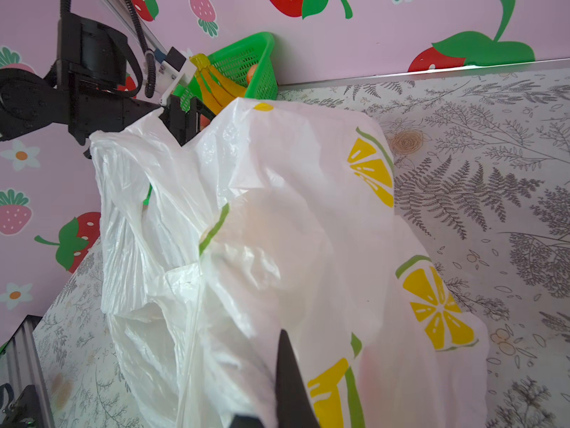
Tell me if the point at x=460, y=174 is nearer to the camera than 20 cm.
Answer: nope
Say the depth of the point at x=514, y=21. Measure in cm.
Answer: 30.0 cm
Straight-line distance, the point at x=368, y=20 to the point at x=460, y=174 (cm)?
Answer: 26.6 cm
